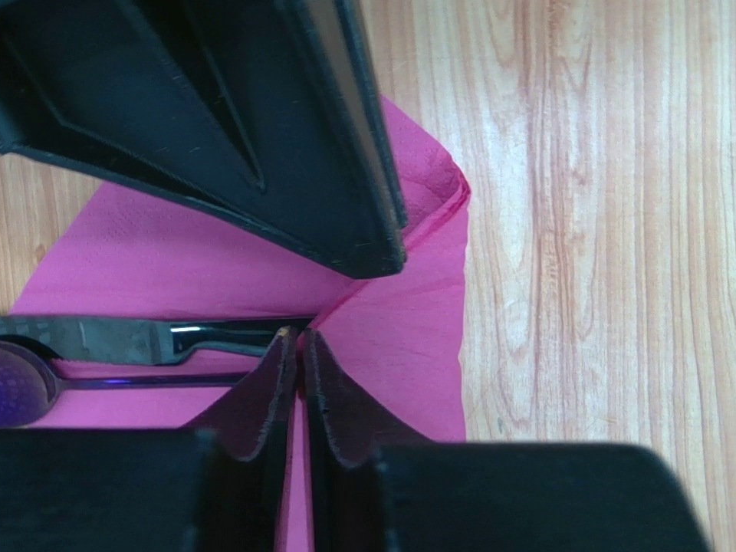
Input: For the purple spoon at pixel column 4, row 386 to end up at the pink napkin at pixel column 146, row 259, does it shift right or left?
Output: Right.
Input: which way does the purple spoon at pixel column 4, row 386 move in the image to get to the pink napkin at pixel column 146, row 259, up or down?
Output: Up.
Input: Picture the gripper moving 10cm forward the way it points: would its fingertips end up short of the pink napkin at pixel column 146, row 259?
Output: No.
